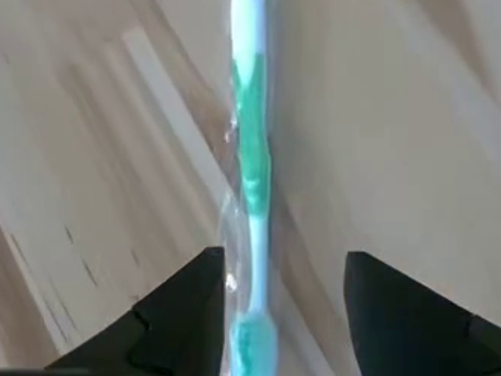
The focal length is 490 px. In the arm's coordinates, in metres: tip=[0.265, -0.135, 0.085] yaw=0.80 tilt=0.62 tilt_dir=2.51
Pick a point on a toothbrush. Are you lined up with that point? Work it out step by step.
Toothbrush: pixel (254, 337)
Spot straight below the gripper: (288, 299)
Gap right in the image ~ -0.013 m
Gap up in the image ~ -0.014 m
Image right, in the arm's axes = (cos(yaw), sin(yaw)) = (cos(0.80), sin(0.80)) = (0.697, 0.717)
Image up, in the arm's axes = (-sin(yaw), cos(yaw)) = (-0.717, 0.697)
Move = gap right * image right + gap up * image up = -0.013 * (0.697, 0.717) + (-0.014) * (-0.717, 0.697) = (0.001, -0.019) m
Target = tip + move = (0.265, -0.135) + (0.001, -0.019) = (0.266, -0.154) m
Length of the move = sqrt(0.001**2 + (-0.019)**2) = 0.019 m
Lined up (within 0.02 m)? 0.019 < 0.02, so yes
